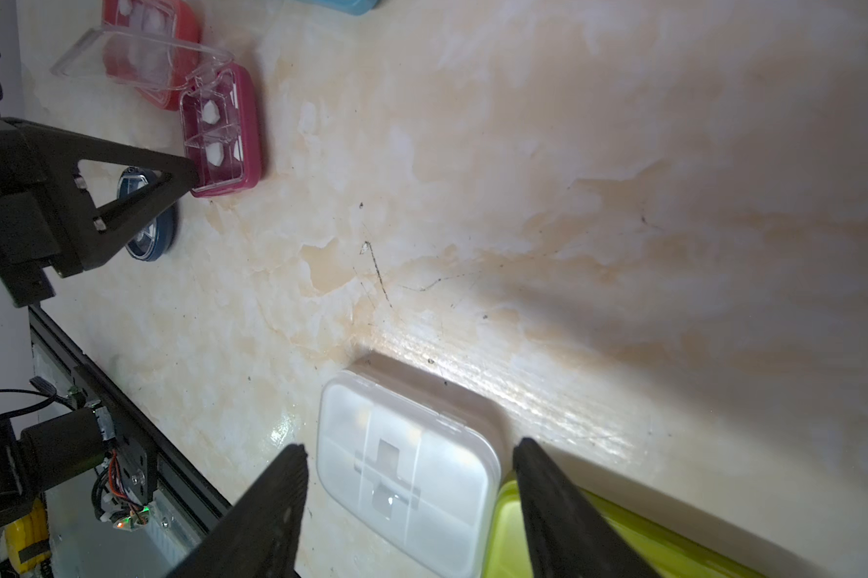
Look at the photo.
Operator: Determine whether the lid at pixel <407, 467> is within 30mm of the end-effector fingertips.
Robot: no
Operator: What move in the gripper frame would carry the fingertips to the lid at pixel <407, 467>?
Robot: 3mm to the left, 58mm down, 40mm forward
